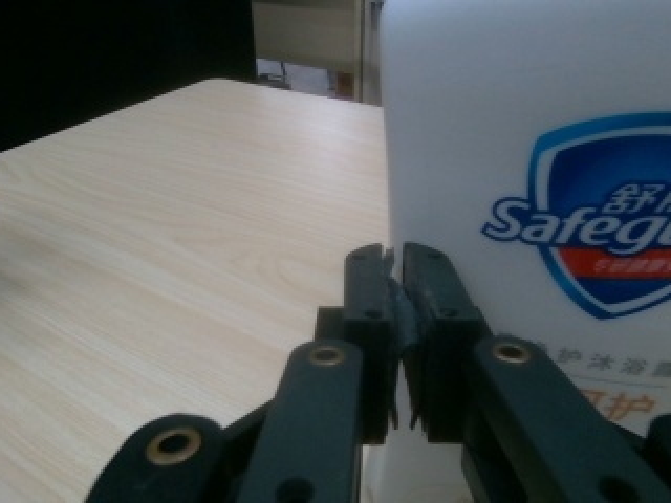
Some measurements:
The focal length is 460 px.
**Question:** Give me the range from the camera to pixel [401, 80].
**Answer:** 0.081 meters, roughly.

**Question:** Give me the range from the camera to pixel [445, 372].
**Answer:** 0.076 meters, roughly.

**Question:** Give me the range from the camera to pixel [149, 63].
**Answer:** 1.322 meters, roughly.

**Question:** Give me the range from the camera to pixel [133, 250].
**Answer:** 0.352 meters, roughly.

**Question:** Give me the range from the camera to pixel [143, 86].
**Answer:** 1.328 meters, roughly.

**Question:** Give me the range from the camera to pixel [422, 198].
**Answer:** 0.092 meters, roughly.

